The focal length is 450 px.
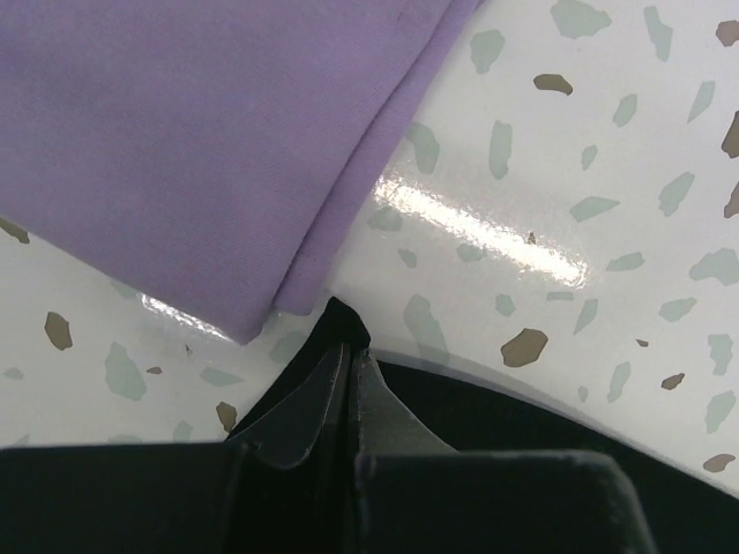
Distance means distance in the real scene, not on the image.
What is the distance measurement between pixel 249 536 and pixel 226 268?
9.9 centimetres

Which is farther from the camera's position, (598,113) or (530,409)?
(530,409)

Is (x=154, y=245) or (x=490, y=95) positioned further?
(x=490, y=95)

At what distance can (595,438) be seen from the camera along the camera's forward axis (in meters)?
0.18

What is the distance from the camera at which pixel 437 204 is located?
0.16 meters

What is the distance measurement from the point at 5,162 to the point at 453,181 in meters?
0.13

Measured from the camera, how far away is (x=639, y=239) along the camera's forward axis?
6.59 inches

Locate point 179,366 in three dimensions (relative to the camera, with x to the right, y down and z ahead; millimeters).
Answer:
(-72, 31, 162)

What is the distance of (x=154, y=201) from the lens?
0.410 feet

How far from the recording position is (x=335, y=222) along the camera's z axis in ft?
0.45

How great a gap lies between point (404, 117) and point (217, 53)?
57mm

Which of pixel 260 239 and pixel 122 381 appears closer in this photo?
pixel 260 239

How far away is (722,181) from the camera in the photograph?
0.542 ft

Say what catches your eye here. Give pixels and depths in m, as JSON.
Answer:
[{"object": "lavender t-shirt", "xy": [196, 127], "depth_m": 0.126}]

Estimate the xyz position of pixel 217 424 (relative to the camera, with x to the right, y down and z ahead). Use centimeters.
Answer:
(-6.0, 5.4, 16.9)

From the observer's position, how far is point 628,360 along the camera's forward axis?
0.585 feet

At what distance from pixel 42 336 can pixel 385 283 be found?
0.399ft

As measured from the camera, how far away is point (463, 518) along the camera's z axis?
0.03 m
